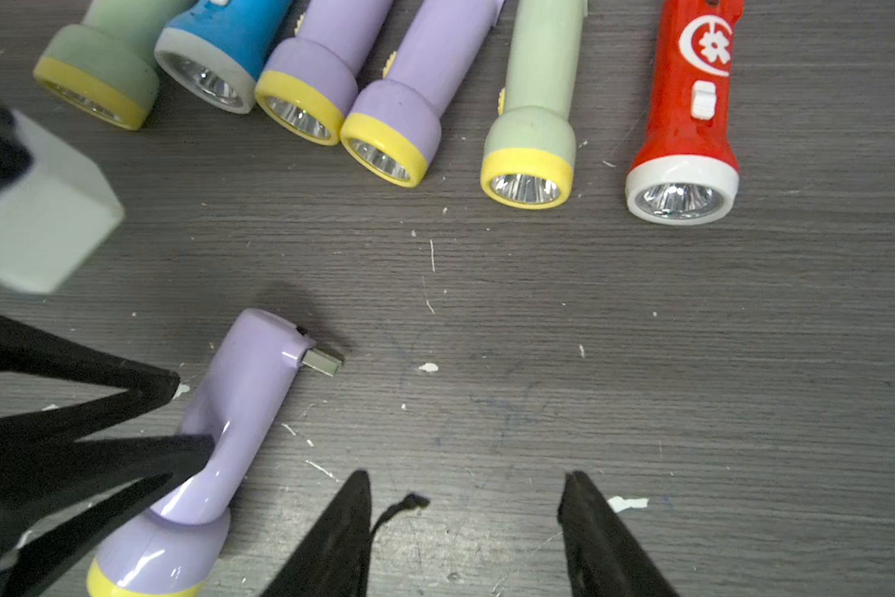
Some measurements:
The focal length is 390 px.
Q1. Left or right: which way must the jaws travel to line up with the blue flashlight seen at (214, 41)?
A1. left

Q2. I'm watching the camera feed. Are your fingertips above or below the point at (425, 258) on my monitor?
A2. below

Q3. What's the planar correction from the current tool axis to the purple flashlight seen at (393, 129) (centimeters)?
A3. left 4.0 cm; up 5.9 cm

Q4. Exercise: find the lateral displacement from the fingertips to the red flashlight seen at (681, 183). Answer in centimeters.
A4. right 8.7 cm

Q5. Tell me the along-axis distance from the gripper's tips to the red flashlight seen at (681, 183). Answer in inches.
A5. about 4.1 in

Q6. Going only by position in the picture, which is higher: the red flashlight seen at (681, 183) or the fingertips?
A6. the red flashlight seen at (681, 183)

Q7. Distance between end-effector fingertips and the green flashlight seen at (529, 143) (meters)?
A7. about 0.133 m

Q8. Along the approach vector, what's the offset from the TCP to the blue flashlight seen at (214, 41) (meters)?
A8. about 0.156 m

